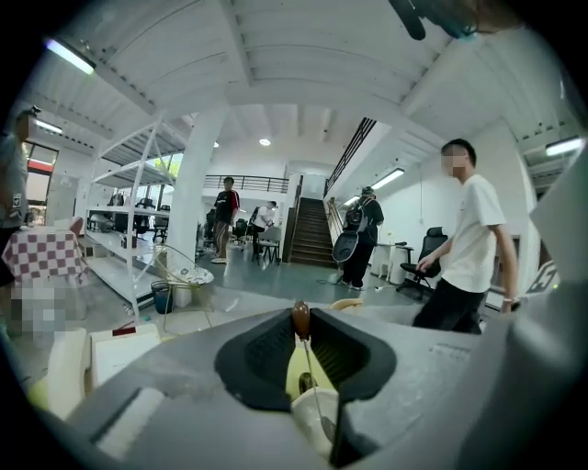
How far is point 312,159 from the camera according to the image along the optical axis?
234.90 inches

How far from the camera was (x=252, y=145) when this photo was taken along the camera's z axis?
5.88m

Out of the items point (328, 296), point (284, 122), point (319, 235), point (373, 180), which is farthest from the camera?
point (284, 122)

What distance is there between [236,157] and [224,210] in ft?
17.27

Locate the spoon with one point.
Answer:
[300, 319]

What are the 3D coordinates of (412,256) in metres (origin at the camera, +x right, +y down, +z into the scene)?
(2.202, 0.365, 2.166)

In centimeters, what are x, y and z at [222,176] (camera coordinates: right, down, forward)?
(-357.0, -294.7, 596.0)

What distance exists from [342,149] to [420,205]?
516.1 centimetres

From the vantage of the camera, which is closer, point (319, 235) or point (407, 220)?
point (407, 220)

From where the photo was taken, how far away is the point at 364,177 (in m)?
3.07

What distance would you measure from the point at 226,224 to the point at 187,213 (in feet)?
3.81

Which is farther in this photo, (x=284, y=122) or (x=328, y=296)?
(x=284, y=122)

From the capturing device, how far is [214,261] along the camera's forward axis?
7.017 ft

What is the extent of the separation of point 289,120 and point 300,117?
0.51 metres

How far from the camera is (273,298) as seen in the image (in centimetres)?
133.3

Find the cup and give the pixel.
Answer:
[312, 418]

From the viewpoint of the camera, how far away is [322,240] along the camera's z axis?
3.82 m

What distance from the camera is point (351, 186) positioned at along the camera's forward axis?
364.9 cm

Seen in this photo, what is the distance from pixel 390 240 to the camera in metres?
2.83
